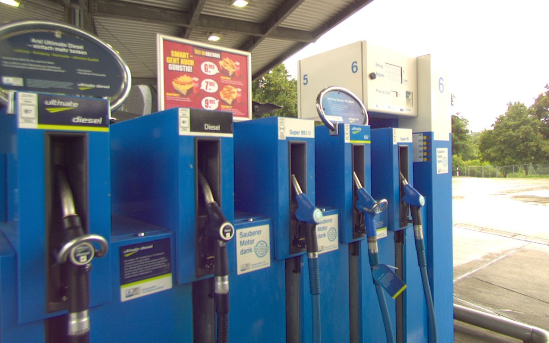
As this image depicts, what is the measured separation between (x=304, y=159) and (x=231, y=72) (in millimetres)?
569

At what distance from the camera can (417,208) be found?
38.9ft

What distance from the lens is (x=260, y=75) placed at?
1.56 metres

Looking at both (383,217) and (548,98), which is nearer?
(383,217)

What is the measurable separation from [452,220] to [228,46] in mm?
9408

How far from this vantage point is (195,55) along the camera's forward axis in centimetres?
153

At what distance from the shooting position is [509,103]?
53048 millimetres

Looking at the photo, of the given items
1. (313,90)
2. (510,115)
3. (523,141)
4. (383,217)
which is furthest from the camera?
(510,115)

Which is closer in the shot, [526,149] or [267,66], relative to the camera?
[267,66]

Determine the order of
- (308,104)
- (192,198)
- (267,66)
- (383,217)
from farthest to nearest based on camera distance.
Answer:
(383,217)
(192,198)
(308,104)
(267,66)

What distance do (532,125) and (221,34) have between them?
5638cm

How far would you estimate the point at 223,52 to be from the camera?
1398 mm

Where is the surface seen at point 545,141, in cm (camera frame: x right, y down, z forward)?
(3500, -369, 4714)

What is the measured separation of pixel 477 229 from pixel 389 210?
3179 mm

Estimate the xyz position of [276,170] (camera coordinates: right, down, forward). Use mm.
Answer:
(12, -7, 1994)

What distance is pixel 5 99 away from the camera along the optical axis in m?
2.02

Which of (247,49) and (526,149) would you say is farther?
(526,149)

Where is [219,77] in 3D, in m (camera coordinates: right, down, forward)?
(-0.22, -0.36, 1.46)

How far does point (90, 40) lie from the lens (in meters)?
1.03

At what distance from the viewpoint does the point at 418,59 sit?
2.06 metres

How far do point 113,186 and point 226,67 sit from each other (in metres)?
1.25

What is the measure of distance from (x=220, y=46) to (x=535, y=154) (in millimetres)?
58866

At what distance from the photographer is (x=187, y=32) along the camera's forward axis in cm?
149
